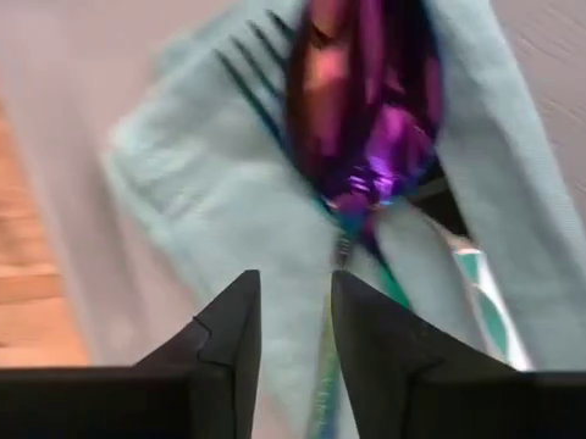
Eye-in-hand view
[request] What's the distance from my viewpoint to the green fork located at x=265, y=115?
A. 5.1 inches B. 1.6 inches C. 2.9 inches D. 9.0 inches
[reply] A.
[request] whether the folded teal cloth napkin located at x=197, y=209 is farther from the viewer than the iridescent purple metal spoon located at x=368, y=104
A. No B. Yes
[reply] B.
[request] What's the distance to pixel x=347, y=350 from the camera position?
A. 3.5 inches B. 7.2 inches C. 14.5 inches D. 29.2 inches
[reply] A.
